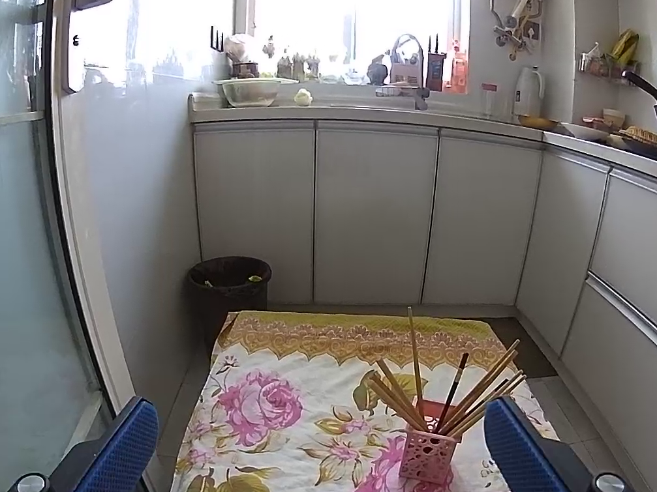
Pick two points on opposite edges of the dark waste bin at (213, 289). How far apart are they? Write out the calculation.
Actual size ≈ 21.7 cm
Edges: (196, 309), (266, 291)
Size in pixels = sqrt((266 - 196)^2 + (309 - 291)^2) = 72 px
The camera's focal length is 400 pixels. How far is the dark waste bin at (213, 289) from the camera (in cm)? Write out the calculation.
Distance from the camera = focal length * actual size / size in pixels = 400 * 21.7 / 72 = 120.6 cm
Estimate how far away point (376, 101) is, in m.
1.576
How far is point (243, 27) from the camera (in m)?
1.584
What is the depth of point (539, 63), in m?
1.503
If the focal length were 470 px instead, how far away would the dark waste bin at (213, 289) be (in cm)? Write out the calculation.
Distance from the camera = focal length * actual size / size in pixels = 470 * 21.7 / 72 = 141.7 cm
